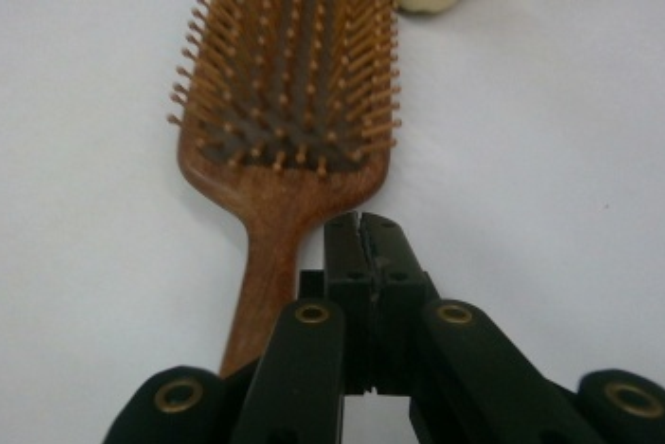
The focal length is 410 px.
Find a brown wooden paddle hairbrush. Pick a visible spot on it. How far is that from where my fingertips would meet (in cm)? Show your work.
Where the fingertips would meet: pixel (350, 251), depth ≈ 11.2 cm
Brown wooden paddle hairbrush: pixel (287, 143), depth ≈ 14.8 cm
Ahead = object depth − fingertip depth = 14.8 − 11.2 = 3.6 cm
Right of the fingertips ≈ -2.0 cm
Down from the fingertips ≈ -3.7 cm
Distance = √(ahead² + right² + down²) = √(3.6² + (-2.0)² + (-3.7)²) = 5.5 cm
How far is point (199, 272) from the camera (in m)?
0.151
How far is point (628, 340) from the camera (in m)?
0.150
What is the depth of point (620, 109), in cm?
19.3
